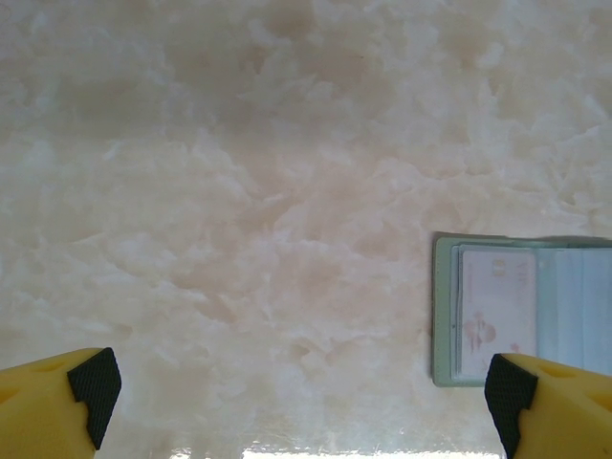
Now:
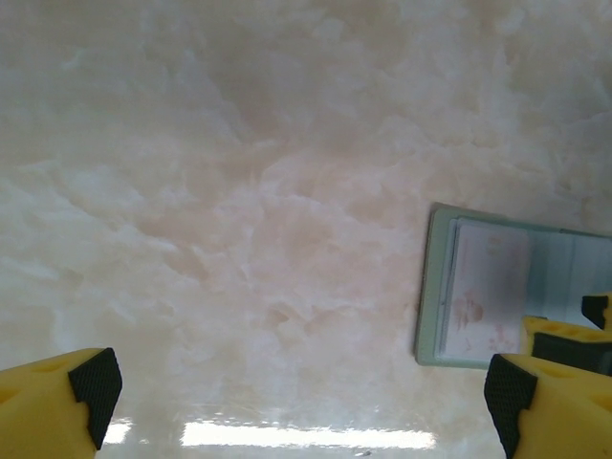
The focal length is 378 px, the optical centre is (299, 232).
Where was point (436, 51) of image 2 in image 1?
[421, 94]
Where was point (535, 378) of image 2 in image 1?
on the gripper
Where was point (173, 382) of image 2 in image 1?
[213, 415]
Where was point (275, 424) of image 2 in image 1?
[307, 449]
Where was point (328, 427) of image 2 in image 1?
[357, 451]
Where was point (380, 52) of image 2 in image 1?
[368, 103]
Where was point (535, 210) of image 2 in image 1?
[540, 228]
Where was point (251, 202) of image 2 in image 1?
[266, 250]
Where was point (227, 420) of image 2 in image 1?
[263, 447]
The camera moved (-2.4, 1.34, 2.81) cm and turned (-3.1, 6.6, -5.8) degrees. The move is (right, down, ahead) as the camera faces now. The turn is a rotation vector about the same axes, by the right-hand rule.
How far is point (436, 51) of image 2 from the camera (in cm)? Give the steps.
Match in image 1: (421, 94)
Lens distortion: small
Corrected for the turn = (421, 94) rotated by (3.1, -6.6, 5.8) degrees = (390, 86)
Disparity in x = 390 − 436 = -46 px
Pixels from centre = 390 − 299 = 91 px
Depth = (focal length × move right − pixels from centre × move ahead) ÷ disparity = (378 × (-2.4) − 91 × 2.81) ÷ (-46) = (-907.2 − 255.71) ÷ (-46) = -1162.91 ÷ (-46) = 25.3 cm
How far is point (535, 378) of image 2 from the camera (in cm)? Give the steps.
Match in image 1: it moves with the camera, so can't triangulate
Depth by eye ≈ 7.6 cm
